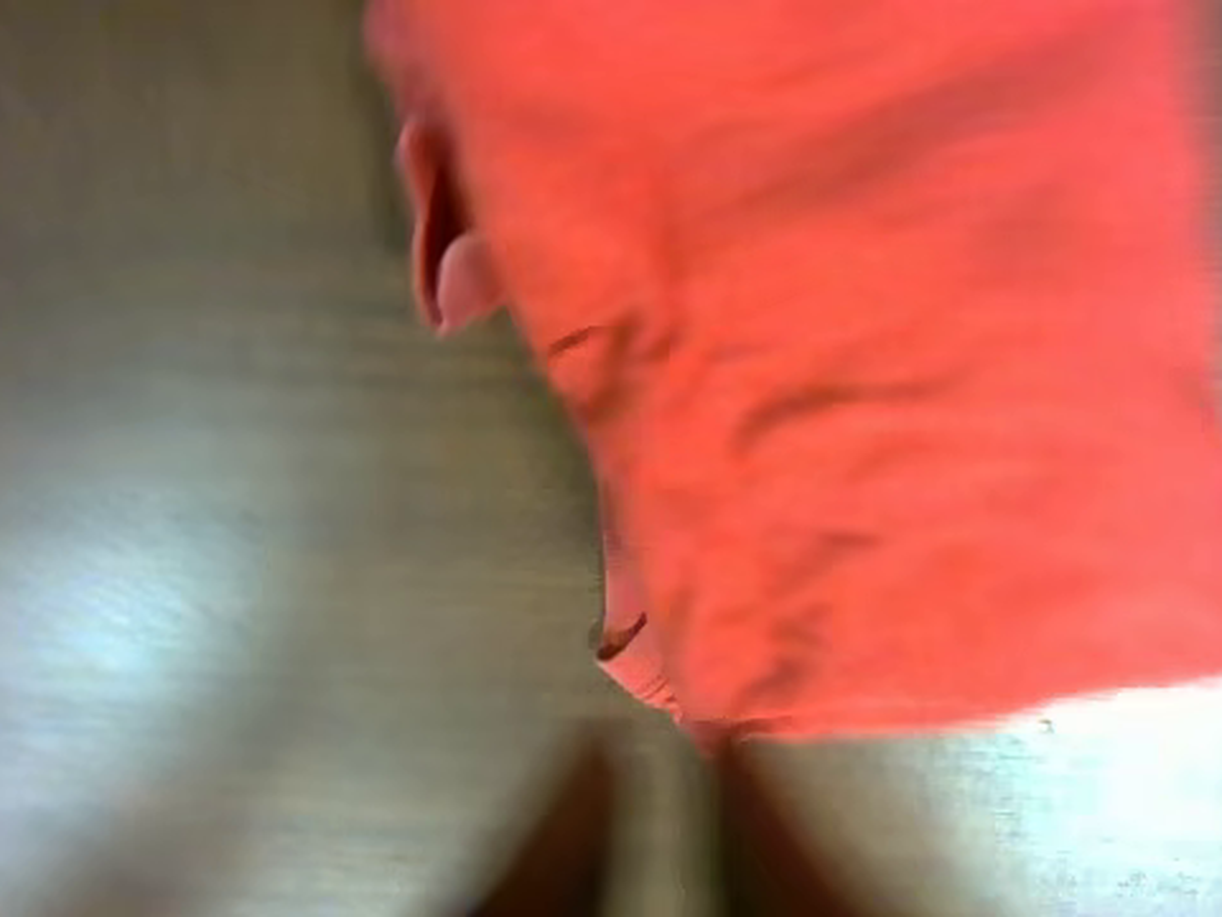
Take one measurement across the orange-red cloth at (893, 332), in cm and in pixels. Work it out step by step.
True span ~ 17.1 cm
Edges: (548, 378), (1219, 290)
Apparent span = sqrt((1219 - 548)**2 + (378 - 290)**2) = 677 px
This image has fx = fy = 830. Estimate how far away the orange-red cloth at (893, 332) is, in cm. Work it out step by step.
Depth = focal length * true span / apparent span = 830 * 17.1 / 677 = 21.0 cm
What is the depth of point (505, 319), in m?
0.221
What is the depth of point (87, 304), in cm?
22.8
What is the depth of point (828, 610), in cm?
24.0
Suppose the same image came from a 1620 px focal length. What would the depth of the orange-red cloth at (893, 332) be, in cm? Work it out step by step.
Depth = focal length * true span / apparent span = 1620 * 17.1 / 677 = 40.9 cm
